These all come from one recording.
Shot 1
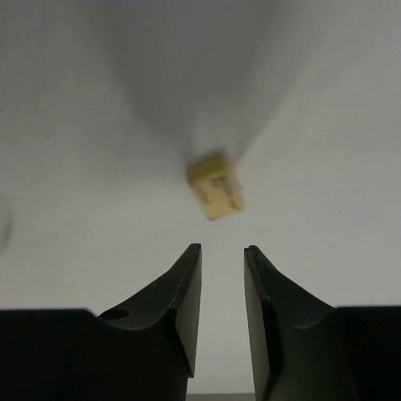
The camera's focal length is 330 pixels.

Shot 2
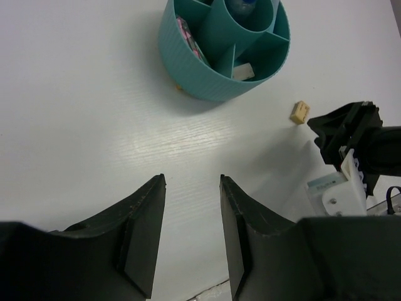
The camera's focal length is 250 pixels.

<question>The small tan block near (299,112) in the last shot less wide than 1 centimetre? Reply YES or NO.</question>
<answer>NO</answer>
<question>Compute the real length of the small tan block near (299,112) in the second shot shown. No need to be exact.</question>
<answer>That's around 4 centimetres.</answer>
